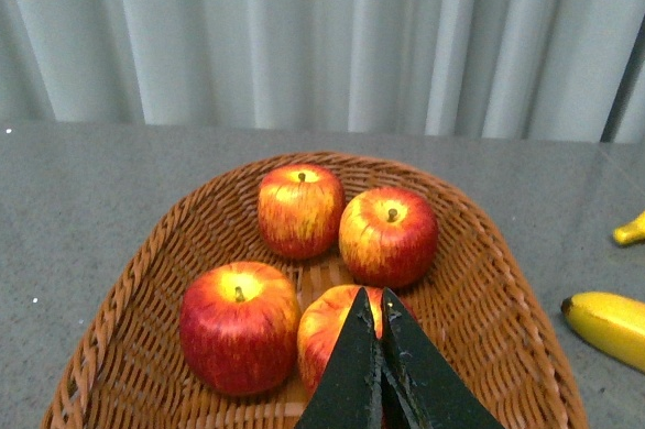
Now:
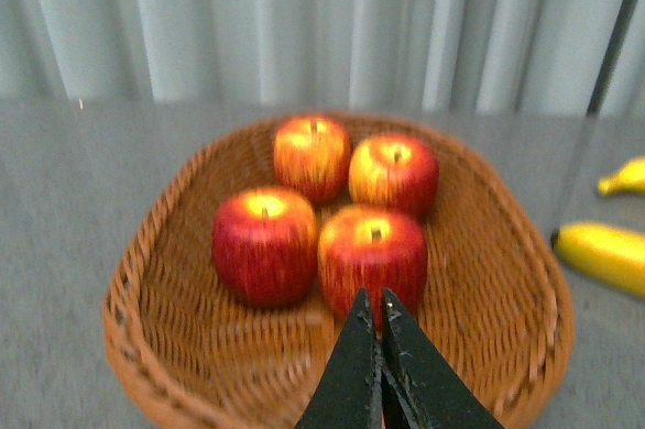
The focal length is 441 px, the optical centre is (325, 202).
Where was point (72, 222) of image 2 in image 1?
[43, 274]
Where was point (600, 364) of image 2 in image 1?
out of view
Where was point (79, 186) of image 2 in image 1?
[56, 228]
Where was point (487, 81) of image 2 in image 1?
[494, 104]
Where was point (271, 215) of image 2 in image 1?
[246, 296]
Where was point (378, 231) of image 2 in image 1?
hidden
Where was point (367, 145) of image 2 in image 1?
[359, 200]
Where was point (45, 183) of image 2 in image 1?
[21, 224]
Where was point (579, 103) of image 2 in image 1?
[593, 128]
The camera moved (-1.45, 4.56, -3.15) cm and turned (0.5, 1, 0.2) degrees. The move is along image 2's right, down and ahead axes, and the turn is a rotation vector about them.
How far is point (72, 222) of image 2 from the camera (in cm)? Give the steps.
In image 1: (43, 274)
Lens distortion: small
Without the rotation = (43, 274) rotated by (-0.5, -1, -0.2) degrees = (32, 280)
Shift in y = 280 - 222 = 58 px
Pixels from centre = 280 - 202 = 78 px
Depth = (focal length * move down - pixels from centre * move ahead) / shift = (441 * 4.56 - 78 * (-3.15)) / 58 = (2010.96 - (-245.7)) / 58 = 2256.66 / 58 = 38.9 cm
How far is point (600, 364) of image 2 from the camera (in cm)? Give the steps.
In image 1: out of view, so can't triangulate
Estimated depth ≈ 26.3 cm
